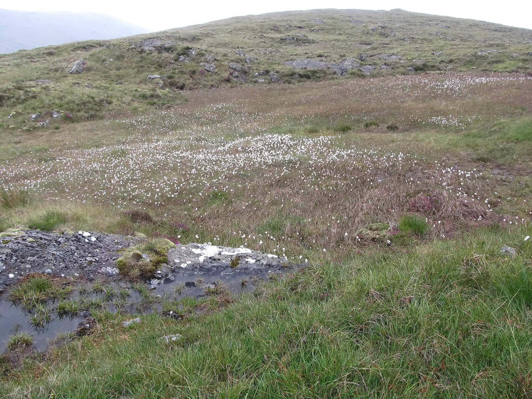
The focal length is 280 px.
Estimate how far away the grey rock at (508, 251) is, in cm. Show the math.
Edge pixels: (500, 248), (517, 254)
Real span ~ 26.2 cm
Span in pixels = sqrt((517 - 500)**2 + (254 - 248)**2) = 18 px
Depth = focal length * real span / span in pixels = 280 * 26.2 / 18 = 407.6 cm
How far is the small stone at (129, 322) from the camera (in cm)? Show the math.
Edge pixels: (121, 325), (140, 319)
Real span ~ 30.0 cm
Span in pixels = sqrt((140 - 121)**2 + (325 - 319)**2) = 20 px
Depth = focal length * real span / span in pixels = 280 * 30.0 / 20 = 420.0 cm
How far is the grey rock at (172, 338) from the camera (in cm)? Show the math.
Edge pixels: (161, 338), (181, 335)
Real span ~ 27.2 cm
Span in pixels = sqrt((181 - 161)**2 + (338 - 335)**2) = 20 px
Depth = focal length * real span / span in pixels = 280 * 27.2 / 20 = 380.8 cm
